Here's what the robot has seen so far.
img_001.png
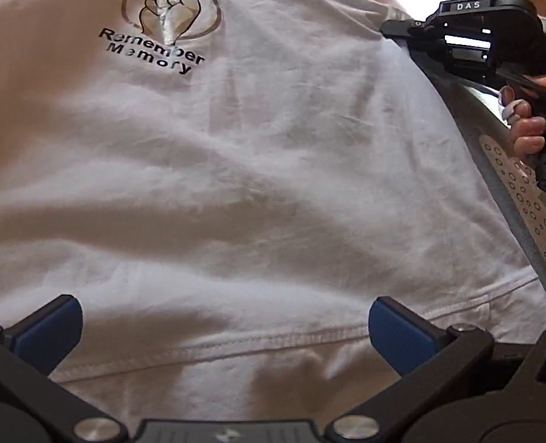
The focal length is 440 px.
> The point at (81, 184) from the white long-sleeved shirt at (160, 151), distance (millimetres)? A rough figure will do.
approximately 48 mm
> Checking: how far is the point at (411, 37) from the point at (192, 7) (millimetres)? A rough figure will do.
approximately 198 mm
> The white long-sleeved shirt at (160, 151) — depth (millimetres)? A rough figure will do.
approximately 232 mm
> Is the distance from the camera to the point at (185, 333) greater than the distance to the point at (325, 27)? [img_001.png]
no
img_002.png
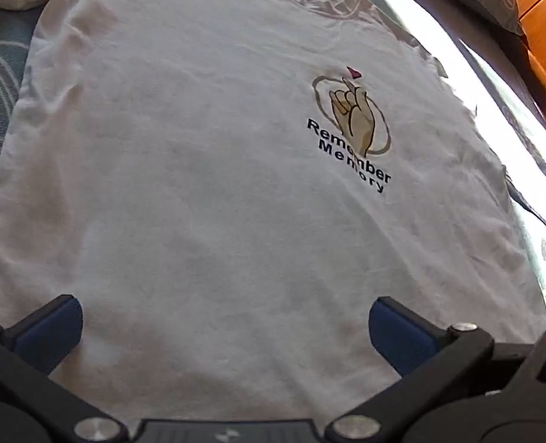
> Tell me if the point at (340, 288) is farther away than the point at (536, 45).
no
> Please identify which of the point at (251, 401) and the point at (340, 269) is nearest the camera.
the point at (251, 401)
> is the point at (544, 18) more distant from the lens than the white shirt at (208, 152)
yes
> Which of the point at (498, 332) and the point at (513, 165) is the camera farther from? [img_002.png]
the point at (513, 165)
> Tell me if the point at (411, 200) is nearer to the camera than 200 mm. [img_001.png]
no
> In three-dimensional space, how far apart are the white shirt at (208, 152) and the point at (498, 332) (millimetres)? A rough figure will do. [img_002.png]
approximately 262 mm
